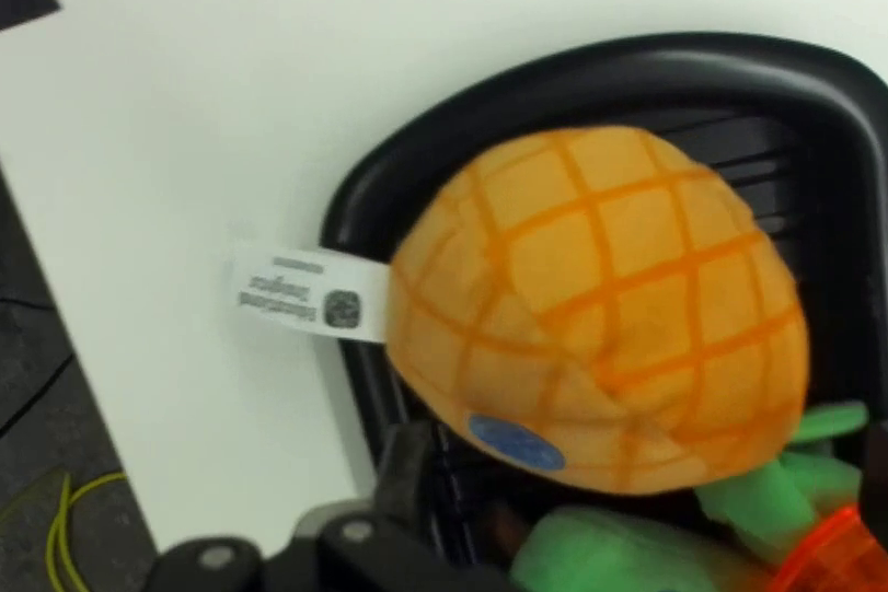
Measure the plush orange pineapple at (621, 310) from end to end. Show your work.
Real size ≈ 8.6 cm
Opposite edges: (389, 310), (800, 310)
Size in the image = 800 - 389 = 411 px
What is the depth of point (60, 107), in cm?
22.1
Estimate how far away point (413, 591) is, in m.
0.095
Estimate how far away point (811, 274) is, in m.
0.222
